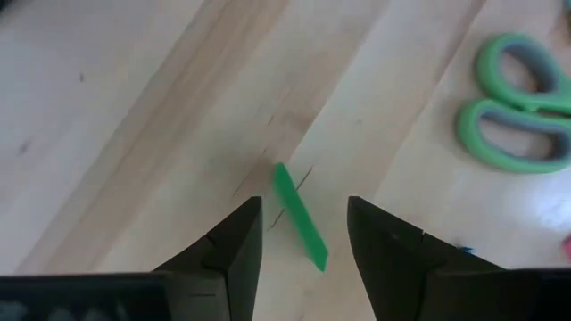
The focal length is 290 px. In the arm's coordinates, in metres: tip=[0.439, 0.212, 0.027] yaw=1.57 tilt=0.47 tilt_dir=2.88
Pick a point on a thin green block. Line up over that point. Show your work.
Thin green block: at (298, 216)
Where the gripper would land: (299, 205)
Error right in the picture ≈ 0.000 m
Error up in the picture ≈ -0.005 m
Picture right, in the arm's axes = (cos(yaw), sin(yaw)) = (cos(1.57), sin(1.57)) = (0.001, 1.000)
Picture up, in the arm's axes = (-sin(yaw), cos(yaw)) = (-1.000, 0.001)
Move = error right × picture right + error up × picture up = 0.000 × (0.001, 1.000) + (-0.005) × (-1.000, 0.001) = (0.005, 0.000) m
Goal = tip + move = (0.439, 0.212) + (0.005, 0.000) = (0.444, 0.212) m
Length of the move = √(0.005² + 0.000²) = 0.005 m
Already lined up (within 0.02 m)? 0.005 < 0.02, so yes
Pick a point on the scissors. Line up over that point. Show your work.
Scissors: at (518, 116)
Where the gripper would land: (299, 205)
Error right in the picture ≈ 0.121 m
Error up in the picture ≈ 0.047 m
Picture right, in the arm's axes = (cos(yaw), sin(yaw)) = (cos(1.57), sin(1.57)) = (0.001, 1.000)
Picture up, in the arm's axes = (-sin(yaw), cos(yaw)) = (-1.000, 0.001)
Move = error right × picture right + error up × picture up = 0.121 × (0.001, 1.000) + 0.047 × (-1.000, 0.001) = (-0.047, 0.121) m
Goal = tip + move = (0.439, 0.212) + (-0.047, 0.121) = (0.392, 0.333) m
Length of the move = √((-0.047)² + 0.121²) = 0.130 m
Already lined up (within 0.02 m)? 0.130 ≥ 0.02, so no
